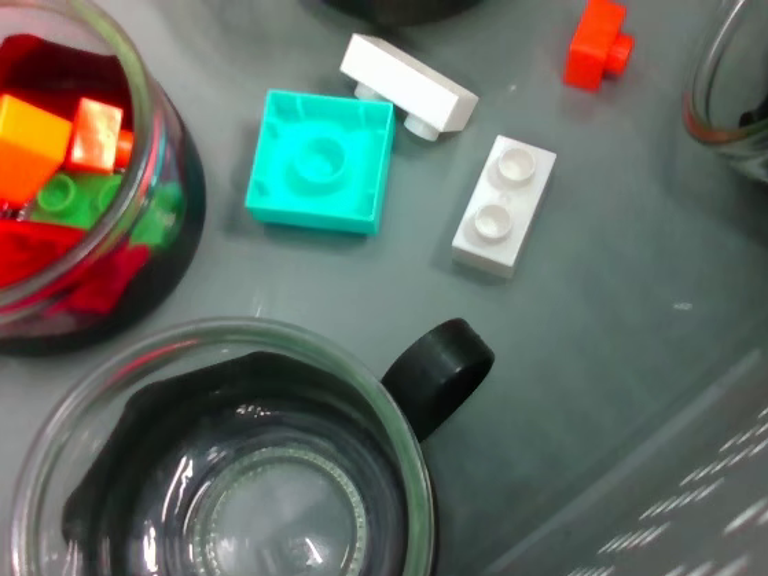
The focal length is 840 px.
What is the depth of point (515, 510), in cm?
19.1
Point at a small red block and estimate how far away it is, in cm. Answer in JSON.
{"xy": [598, 39], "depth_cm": 20.5}
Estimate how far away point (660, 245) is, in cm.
20.5
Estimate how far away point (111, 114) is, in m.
0.199
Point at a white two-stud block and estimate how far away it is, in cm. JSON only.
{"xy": [504, 205], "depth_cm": 19.9}
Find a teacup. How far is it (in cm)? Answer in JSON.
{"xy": [227, 516], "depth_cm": 18.8}
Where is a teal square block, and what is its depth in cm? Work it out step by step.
Position in the image: (319, 161)
Opposite edges: (254, 154), (389, 171)
Size in the image = √((389 - 254)² + (171 - 154)²) = 136 px
Physical size ≈ 3.3 cm
Distance from the camera = focal length · physical size / size in the image = 840 · 3.3 / 136 = 20.4 cm
